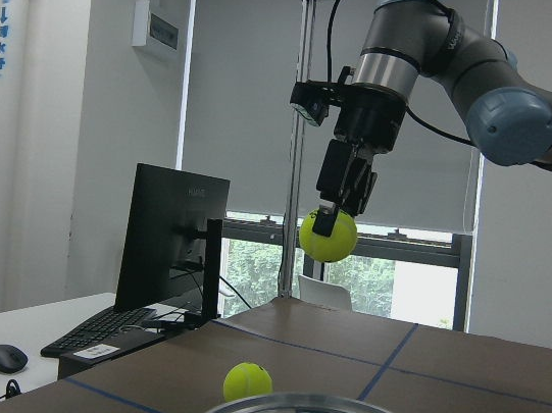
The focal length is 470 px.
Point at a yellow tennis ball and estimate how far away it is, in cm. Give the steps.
Position in the image: (248, 379)
Endpoints: (223, 384), (268, 375)
Span in pixels = √((268 − 223)² + (384 − 375)²) = 46 px
Real span ≈ 6.3 cm
Distance = focal length × real span ÷ span in pixels = 470 × 6.3 ÷ 46 = 64.4 cm
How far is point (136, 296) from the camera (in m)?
1.02
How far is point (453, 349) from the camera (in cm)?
104.5
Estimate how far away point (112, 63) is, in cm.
239.2
